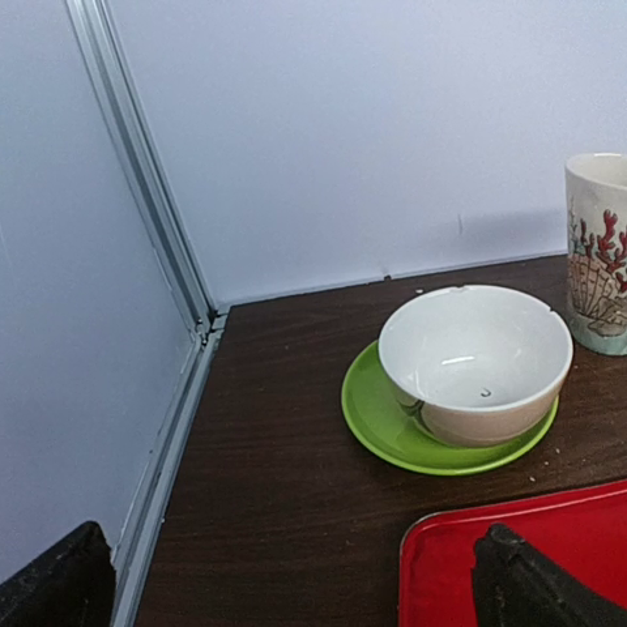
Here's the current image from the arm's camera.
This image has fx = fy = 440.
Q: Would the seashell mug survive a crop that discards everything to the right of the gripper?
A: No
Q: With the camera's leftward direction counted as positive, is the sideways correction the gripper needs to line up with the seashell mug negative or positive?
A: Negative
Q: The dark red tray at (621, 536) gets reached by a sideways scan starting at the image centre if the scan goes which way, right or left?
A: Right
